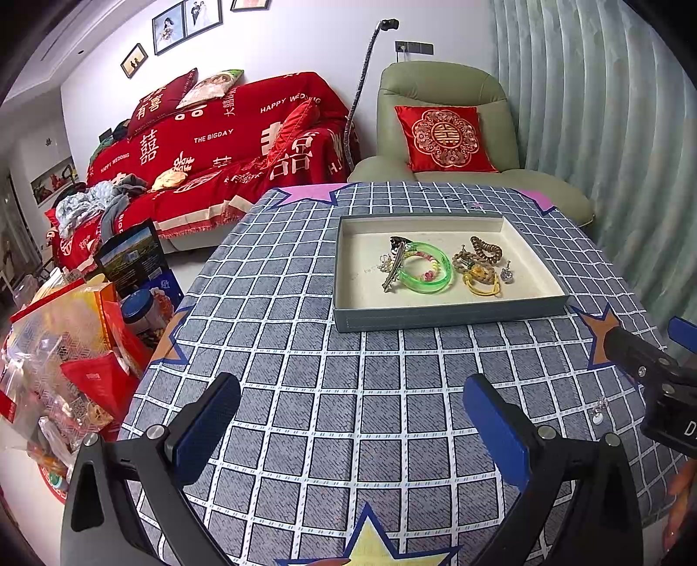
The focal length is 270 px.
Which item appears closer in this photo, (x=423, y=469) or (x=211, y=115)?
(x=423, y=469)

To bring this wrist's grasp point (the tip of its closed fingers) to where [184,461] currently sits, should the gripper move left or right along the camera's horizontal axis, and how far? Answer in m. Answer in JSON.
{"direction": "left", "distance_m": 0.050}

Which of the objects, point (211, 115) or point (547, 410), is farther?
point (211, 115)

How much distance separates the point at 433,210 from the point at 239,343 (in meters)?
0.419

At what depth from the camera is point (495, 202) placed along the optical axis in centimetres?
52.8

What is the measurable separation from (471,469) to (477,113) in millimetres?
1463

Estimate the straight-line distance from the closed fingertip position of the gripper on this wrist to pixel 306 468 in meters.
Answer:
0.122

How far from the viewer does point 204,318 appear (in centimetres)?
31.5

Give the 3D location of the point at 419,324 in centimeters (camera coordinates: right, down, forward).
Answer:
(7.2, 2.8, 27.7)

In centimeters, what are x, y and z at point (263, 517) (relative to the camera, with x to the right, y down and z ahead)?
(-6.9, 17.3, 15.0)

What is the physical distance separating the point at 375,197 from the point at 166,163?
5.916 feet

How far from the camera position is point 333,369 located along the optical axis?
25.5cm

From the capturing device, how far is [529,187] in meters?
0.860

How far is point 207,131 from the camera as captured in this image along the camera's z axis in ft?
4.398

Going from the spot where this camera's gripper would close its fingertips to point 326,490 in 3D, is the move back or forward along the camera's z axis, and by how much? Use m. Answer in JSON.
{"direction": "forward", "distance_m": 0.039}

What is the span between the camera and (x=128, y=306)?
0.430m

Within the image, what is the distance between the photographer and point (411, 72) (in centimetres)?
101.6

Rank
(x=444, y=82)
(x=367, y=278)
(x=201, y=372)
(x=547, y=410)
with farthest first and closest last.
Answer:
(x=444, y=82) > (x=367, y=278) > (x=201, y=372) > (x=547, y=410)

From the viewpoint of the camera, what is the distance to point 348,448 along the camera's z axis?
19.6 cm

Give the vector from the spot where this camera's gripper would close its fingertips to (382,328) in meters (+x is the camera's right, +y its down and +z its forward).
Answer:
(0.033, -0.003, 0.151)

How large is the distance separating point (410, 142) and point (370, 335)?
1.089 meters

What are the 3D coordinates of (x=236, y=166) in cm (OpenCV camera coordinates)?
(-61.4, -70.6, 122.0)

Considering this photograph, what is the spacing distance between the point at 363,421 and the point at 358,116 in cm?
179.6

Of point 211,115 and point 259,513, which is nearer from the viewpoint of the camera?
point 259,513

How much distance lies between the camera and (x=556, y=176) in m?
0.940

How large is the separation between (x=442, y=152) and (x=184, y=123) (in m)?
1.685

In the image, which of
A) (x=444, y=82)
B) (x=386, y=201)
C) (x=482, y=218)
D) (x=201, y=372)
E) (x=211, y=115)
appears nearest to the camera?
(x=201, y=372)
